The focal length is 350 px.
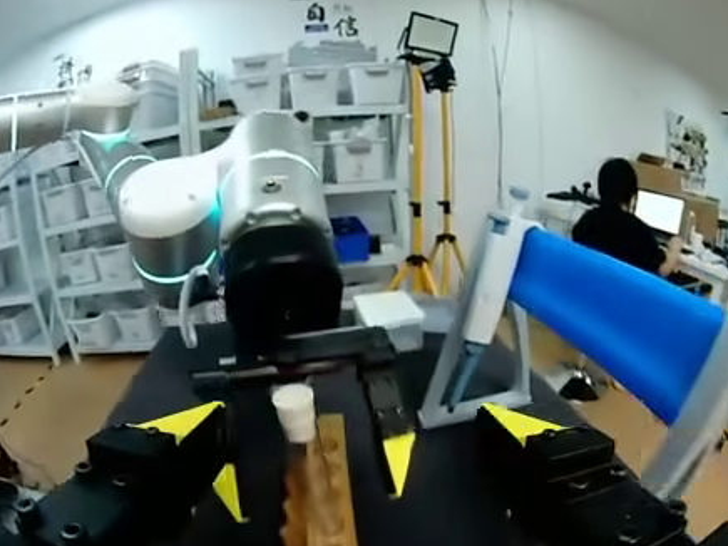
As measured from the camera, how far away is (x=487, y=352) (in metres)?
0.58

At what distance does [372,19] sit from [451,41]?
0.86 meters

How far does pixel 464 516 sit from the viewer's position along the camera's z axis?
0.29 m

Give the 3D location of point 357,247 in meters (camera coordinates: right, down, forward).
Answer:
(-0.035, -0.138, 1.865)

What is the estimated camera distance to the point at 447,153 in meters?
1.94

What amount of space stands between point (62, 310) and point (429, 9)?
10.951 feet

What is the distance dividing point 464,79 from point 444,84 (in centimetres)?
61.5

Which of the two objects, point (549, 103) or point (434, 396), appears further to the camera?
point (549, 103)

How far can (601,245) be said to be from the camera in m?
1.25

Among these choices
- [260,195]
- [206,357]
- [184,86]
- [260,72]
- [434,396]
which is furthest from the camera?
[260,72]

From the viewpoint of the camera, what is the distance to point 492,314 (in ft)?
1.00

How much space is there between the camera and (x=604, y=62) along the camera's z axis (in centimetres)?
231.6

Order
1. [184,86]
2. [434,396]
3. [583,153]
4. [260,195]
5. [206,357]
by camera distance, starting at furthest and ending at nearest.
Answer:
[583,153], [184,86], [206,357], [434,396], [260,195]

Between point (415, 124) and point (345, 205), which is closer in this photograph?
point (415, 124)

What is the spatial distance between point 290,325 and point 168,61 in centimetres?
257.4

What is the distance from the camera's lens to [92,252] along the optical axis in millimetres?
1704

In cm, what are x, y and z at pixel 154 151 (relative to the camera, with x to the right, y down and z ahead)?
(-139.6, -82.9, 197.6)

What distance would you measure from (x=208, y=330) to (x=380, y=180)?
4.520 ft

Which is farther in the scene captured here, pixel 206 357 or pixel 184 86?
pixel 184 86

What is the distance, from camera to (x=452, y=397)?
0.33 metres

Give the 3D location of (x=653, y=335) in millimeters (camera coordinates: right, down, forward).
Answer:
(170, 35, 153)

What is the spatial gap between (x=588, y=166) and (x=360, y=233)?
2279mm

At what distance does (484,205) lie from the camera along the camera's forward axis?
2541mm
